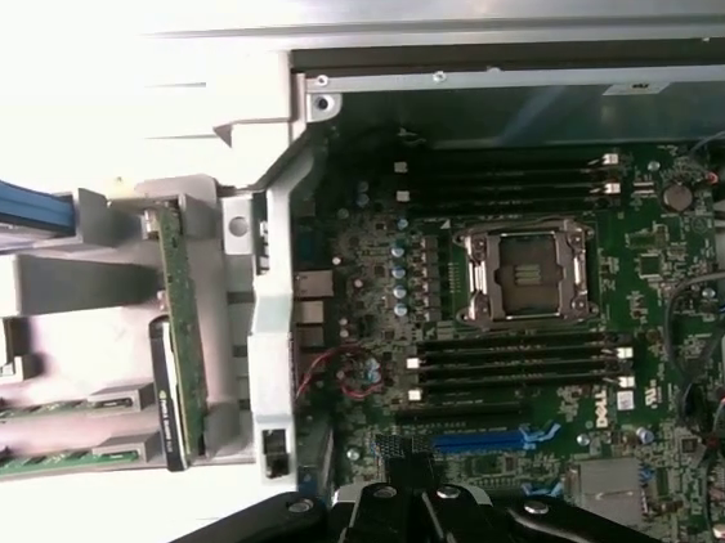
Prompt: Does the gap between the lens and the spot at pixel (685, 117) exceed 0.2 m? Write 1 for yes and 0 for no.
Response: 1

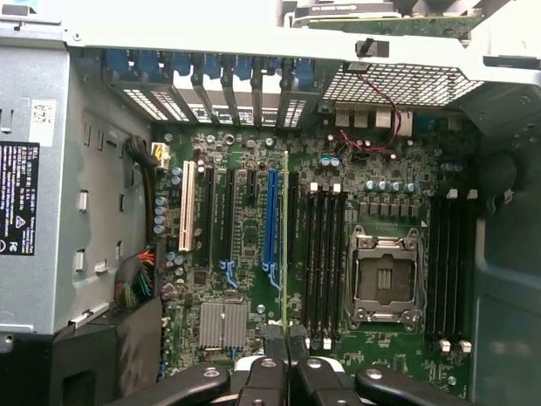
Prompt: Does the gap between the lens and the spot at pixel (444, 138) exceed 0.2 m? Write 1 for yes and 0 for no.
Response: 1

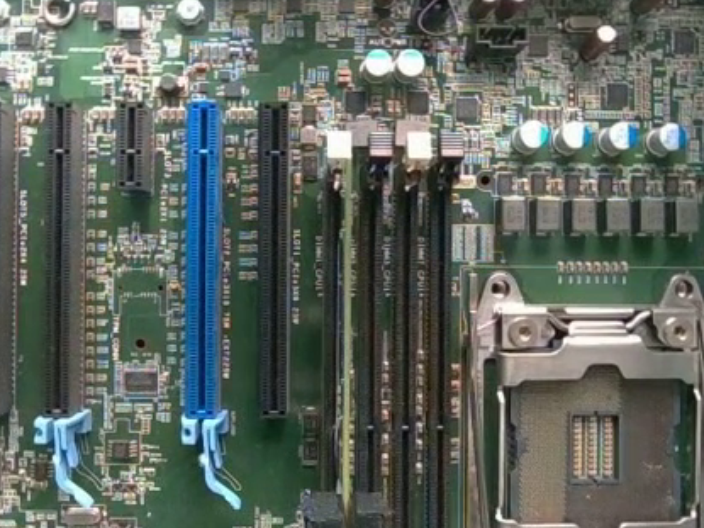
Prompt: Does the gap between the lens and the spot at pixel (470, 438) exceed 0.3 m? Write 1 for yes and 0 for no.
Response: 0

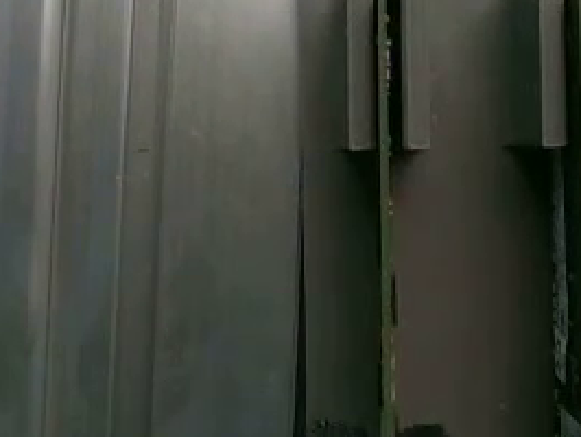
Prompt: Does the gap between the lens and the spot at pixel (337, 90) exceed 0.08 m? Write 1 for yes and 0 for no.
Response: 1

